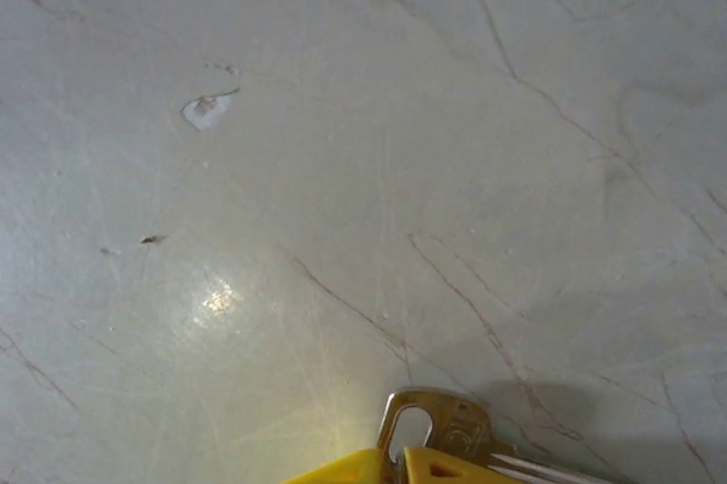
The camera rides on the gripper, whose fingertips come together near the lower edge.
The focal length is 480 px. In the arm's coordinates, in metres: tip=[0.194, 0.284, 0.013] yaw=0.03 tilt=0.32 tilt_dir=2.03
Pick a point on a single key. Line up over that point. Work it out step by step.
Single key: at (459, 428)
Spot straight below the gripper: (396, 466)
Offset right in the picture: about 0.012 m
Offset up in the picture: about 0.010 m
Picture right, in the arm's axes = (cos(yaw), sin(yaw)) = (cos(0.03), sin(0.03)) = (1.000, 0.030)
Picture up, in the arm's axes = (-sin(yaw), cos(yaw)) = (-0.030, 1.000)
Move = offset right * picture right + offset up * picture up = 0.012 * (1.000, 0.030) + 0.010 * (-0.030, 1.000) = (0.012, 0.010) m
New position = tip + move = (0.194, 0.284) + (0.012, 0.010) = (0.206, 0.294) m
Length of the move = sqrt(0.012^2 + 0.010^2) = 0.016 m
Already lined up (within 0.02 m)? 0.016 < 0.02, so yes
